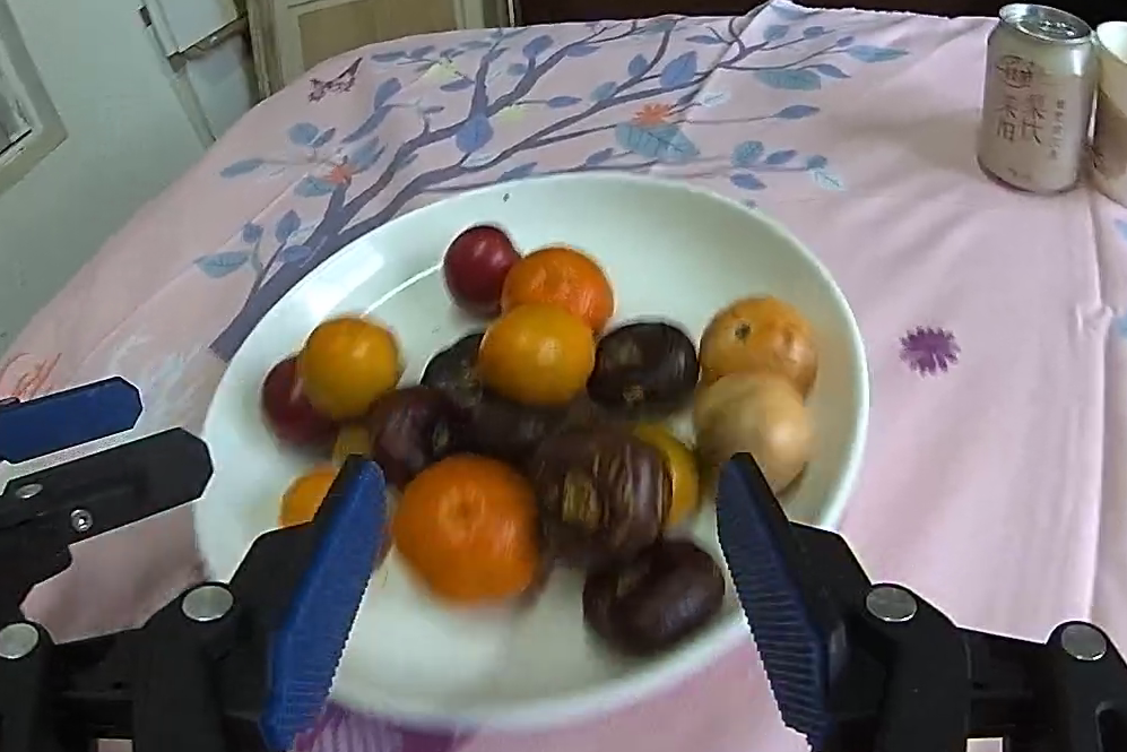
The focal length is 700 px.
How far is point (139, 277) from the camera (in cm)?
42.9
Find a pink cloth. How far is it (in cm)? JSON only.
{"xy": [1104, 355], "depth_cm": 22.1}
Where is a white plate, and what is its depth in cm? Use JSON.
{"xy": [677, 252], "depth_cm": 30.5}
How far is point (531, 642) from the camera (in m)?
0.196
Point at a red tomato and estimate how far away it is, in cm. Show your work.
Location: (477, 262)
Edges: (462, 304), (495, 226)
Size in pixels = sqrt((495 - 462)^2 + (304 - 226)^2) = 85 px
Actual size ≈ 3.7 cm
Depth = focal length * actual size / size in pixels = 700 * 3.7 / 85 = 30.5 cm
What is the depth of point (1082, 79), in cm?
26.1
